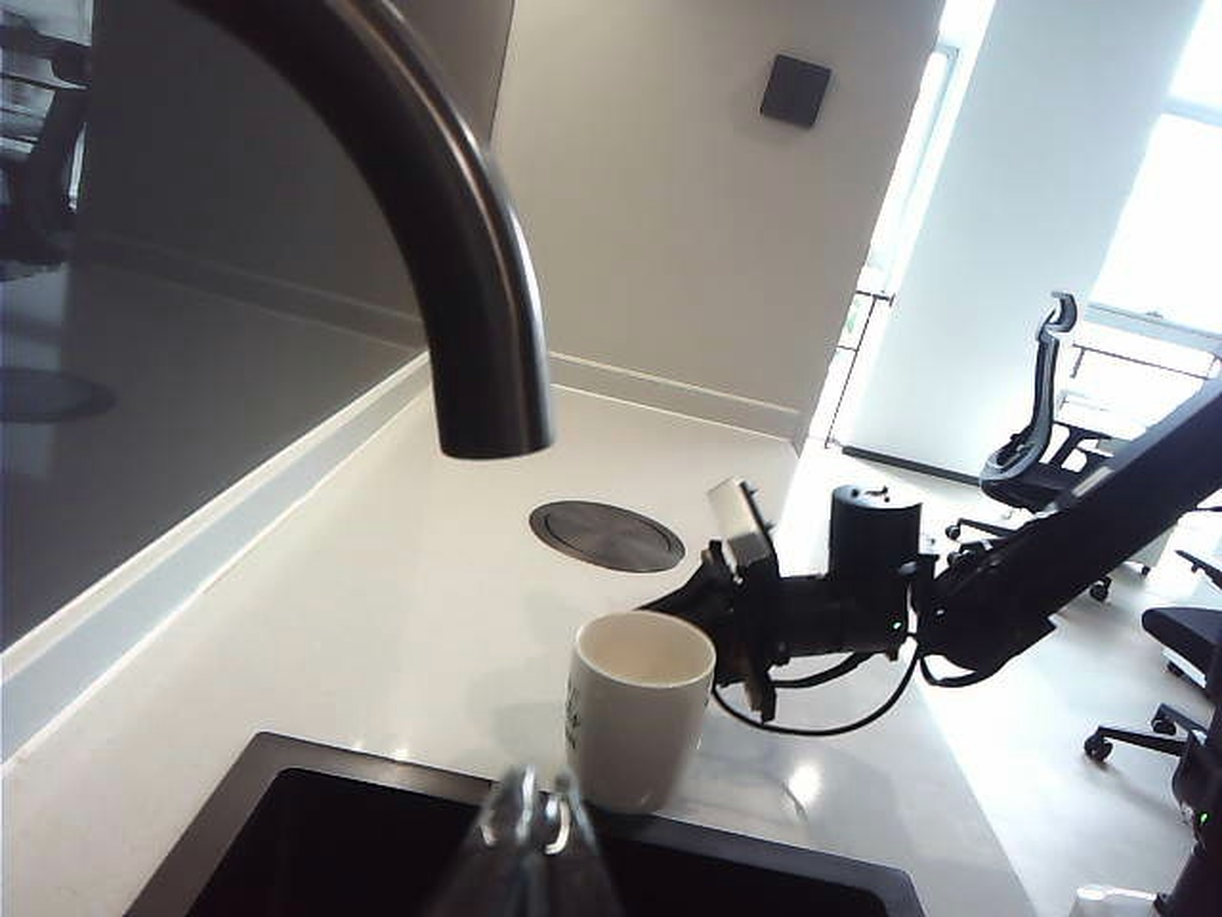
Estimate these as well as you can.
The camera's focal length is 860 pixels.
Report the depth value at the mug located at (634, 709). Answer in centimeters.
~49.1 centimeters
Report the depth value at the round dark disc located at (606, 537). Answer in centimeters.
~90.3 centimeters
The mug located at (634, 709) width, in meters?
~0.081 meters
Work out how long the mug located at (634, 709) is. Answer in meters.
~0.120 meters
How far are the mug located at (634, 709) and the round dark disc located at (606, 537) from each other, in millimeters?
~417 millimeters
